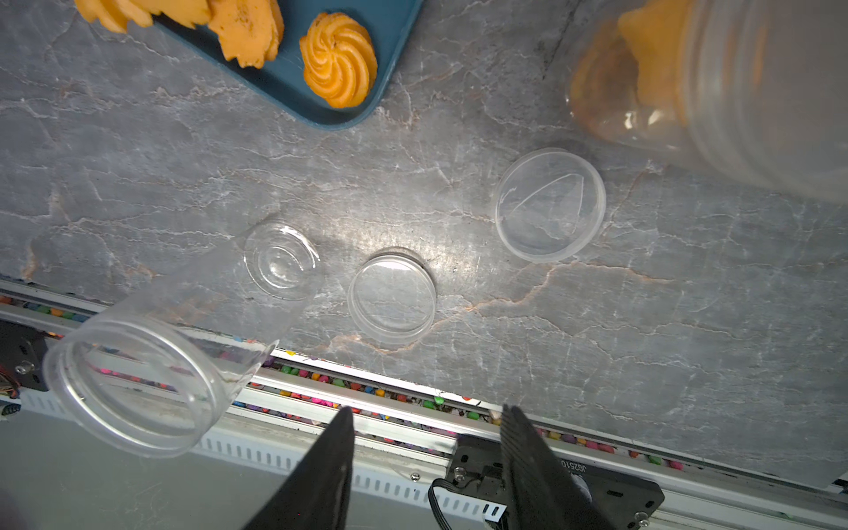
Q1. Which sideways direction, as seen in the image, moves the gripper toward the empty jar?
A1. left

Q2. Along the horizontal axis of the image, is the swirl cookie left or right of the empty jar?
A2. right

Q3. As seen in the frame, should the swirl cookie be carried up or down to reach the empty jar?
A3. down

